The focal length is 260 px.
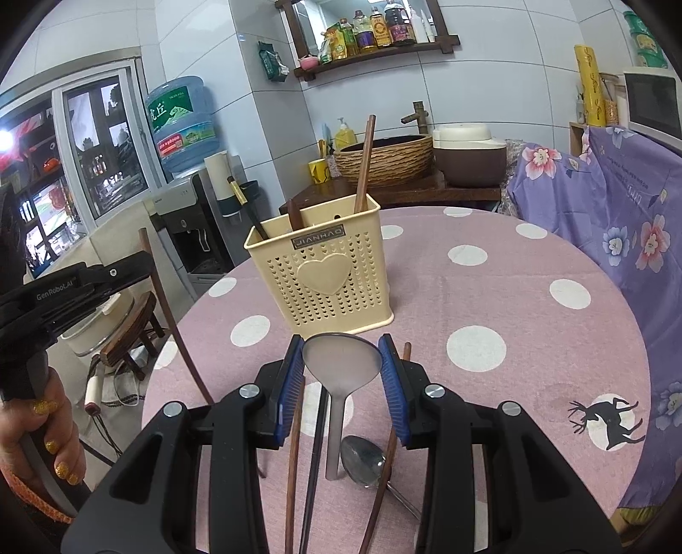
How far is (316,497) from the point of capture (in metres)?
0.166

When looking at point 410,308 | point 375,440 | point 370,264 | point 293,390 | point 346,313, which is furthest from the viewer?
point 410,308

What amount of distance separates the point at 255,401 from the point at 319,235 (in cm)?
19.9

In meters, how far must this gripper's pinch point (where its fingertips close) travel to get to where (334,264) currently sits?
0.152

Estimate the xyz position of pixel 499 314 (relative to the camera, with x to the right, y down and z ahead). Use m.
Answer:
(0.201, 0.051, 0.288)

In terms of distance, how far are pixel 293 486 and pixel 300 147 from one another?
1.214m

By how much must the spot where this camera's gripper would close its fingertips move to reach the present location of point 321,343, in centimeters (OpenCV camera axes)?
(-1.0, -0.6, -1.4)

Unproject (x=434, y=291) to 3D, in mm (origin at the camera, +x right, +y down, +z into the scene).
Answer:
(133, 24, 361)

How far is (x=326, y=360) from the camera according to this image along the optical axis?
11.3 cm

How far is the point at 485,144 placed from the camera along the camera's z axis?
579 mm

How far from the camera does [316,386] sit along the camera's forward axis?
275mm

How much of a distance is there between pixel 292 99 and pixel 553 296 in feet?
4.061

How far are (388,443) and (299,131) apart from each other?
4.041ft

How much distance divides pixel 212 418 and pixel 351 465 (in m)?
0.173

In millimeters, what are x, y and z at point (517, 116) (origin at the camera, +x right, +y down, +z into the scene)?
(780, -702, 808)

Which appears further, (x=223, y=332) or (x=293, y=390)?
(x=223, y=332)

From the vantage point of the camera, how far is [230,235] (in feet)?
3.127

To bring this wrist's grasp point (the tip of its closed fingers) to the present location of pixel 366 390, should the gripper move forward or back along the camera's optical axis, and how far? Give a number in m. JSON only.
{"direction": "forward", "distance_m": 0.128}

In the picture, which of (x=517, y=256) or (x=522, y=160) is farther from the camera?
(x=522, y=160)

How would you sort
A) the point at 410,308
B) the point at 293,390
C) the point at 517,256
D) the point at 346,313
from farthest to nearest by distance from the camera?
the point at 517,256
the point at 410,308
the point at 346,313
the point at 293,390

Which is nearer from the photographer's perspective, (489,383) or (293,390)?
(293,390)

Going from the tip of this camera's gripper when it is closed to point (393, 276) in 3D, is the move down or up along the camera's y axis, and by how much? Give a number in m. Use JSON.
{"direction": "up", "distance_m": 0.034}

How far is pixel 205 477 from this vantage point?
186mm

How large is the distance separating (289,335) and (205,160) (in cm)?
74.9

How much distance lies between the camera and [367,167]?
0.291 metres

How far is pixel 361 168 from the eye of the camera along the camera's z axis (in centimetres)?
29.5

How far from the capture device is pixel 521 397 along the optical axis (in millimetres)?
191
